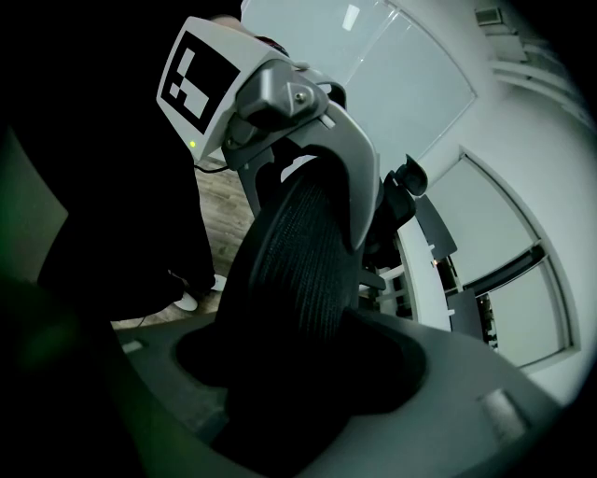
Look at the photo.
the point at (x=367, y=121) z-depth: 109.8 centimetres
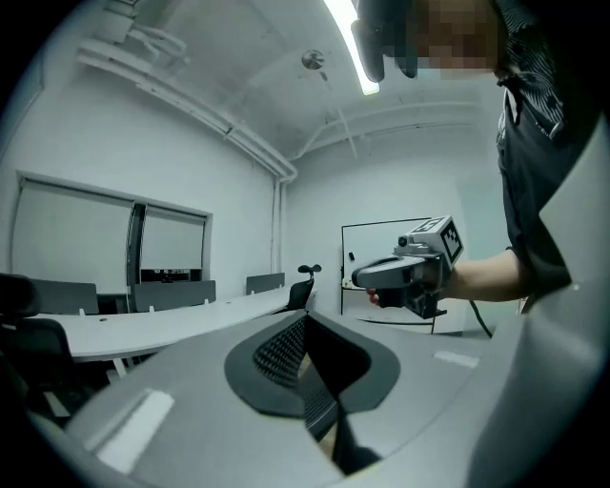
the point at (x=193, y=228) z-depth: 143.5 centimetres
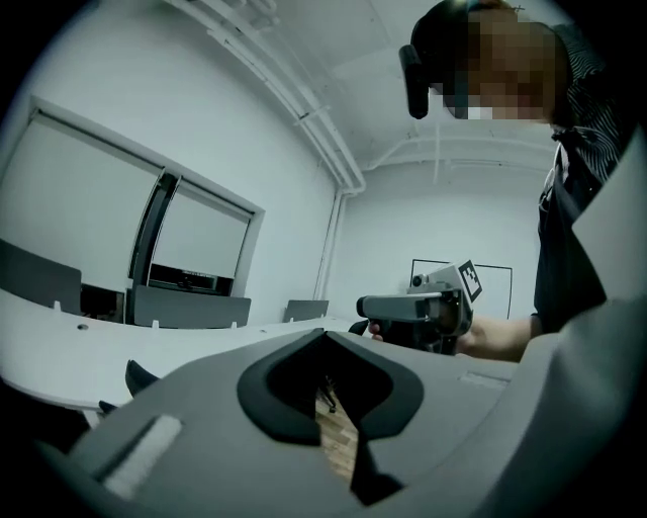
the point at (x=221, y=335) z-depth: 85.8 centimetres
